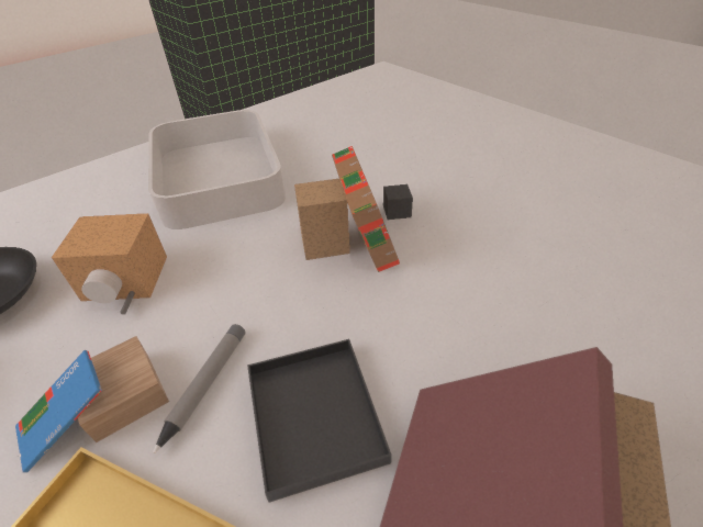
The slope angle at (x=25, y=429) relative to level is 31 degrees.
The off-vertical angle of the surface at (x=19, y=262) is 44 degrees.
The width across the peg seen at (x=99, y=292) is 2.9 centimeters.
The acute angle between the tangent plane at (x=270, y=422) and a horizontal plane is 0 degrees.
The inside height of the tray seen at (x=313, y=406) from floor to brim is 1.2 centimeters.
